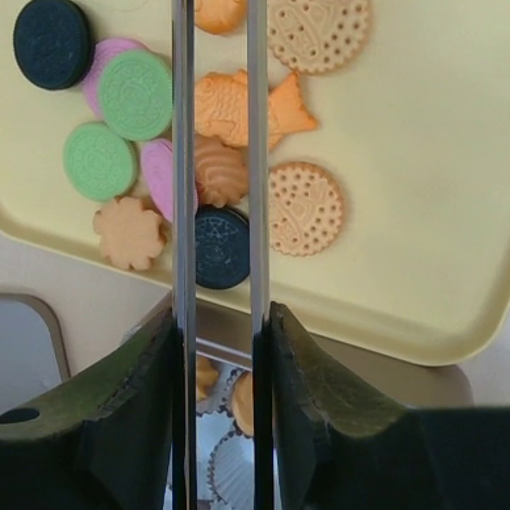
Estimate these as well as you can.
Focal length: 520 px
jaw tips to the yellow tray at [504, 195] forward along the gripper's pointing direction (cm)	10
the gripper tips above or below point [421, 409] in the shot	above
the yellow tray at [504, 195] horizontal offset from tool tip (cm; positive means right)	13
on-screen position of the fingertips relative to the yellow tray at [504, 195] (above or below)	below
